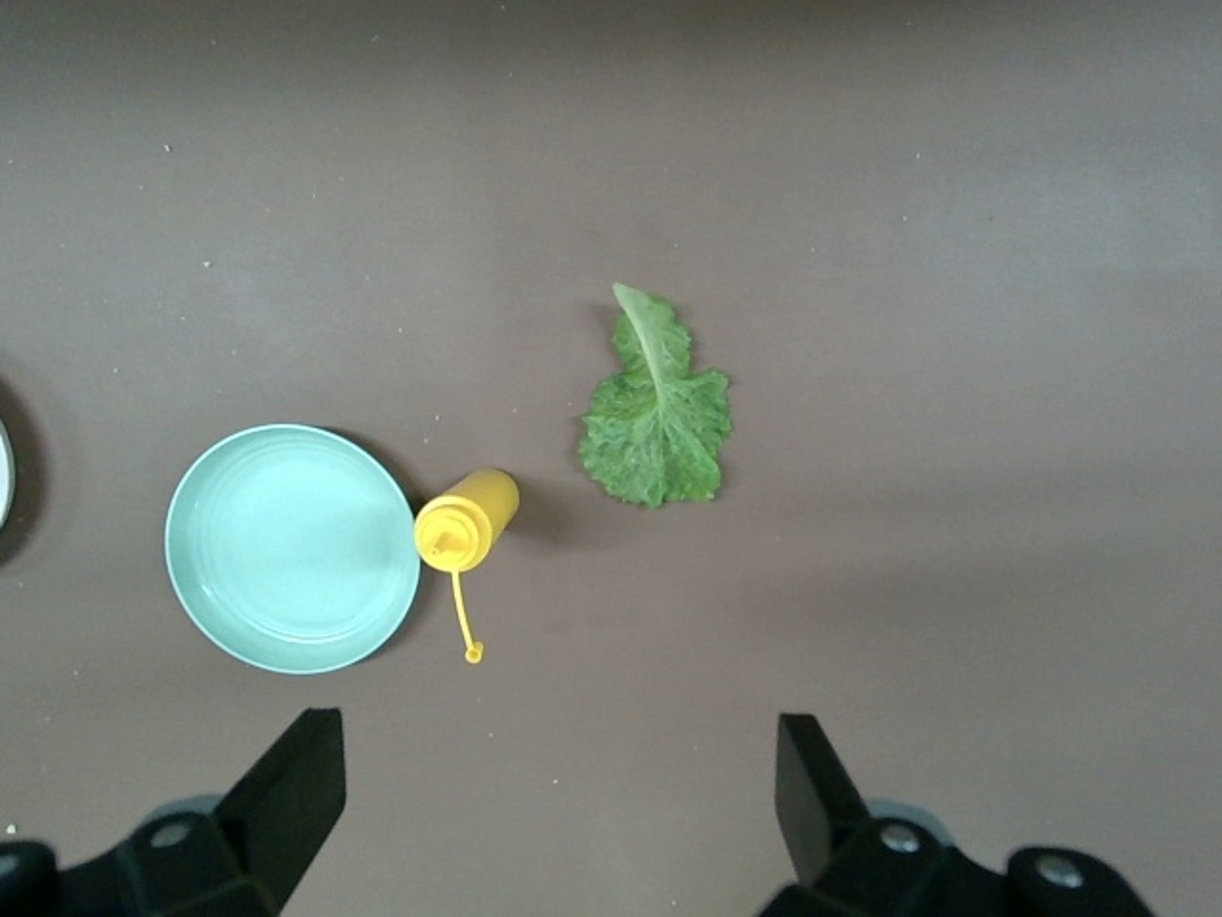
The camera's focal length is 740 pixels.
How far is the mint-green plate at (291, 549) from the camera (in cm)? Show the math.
Actual span ≈ 19.7 cm
Edge pixels: (271, 427), (312, 674)
Apparent span = √((312 − 271)² + (674 − 427)²) = 250 px
Distance from the camera = focal length × actual span ÷ apparent span = 740 × 19.7 ÷ 250 = 58.3 cm
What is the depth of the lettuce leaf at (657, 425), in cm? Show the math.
Actual span ≈ 14.0 cm
Edge pixels: (639, 502), (681, 324)
Apparent span = √((681 − 639)² + (502 − 324)²) = 183 px
Distance from the camera = focal length × actual span ÷ apparent span = 740 × 14.0 ÷ 183 = 56.6 cm
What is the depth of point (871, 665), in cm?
60.2
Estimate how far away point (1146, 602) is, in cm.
59.3
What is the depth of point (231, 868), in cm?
10.4
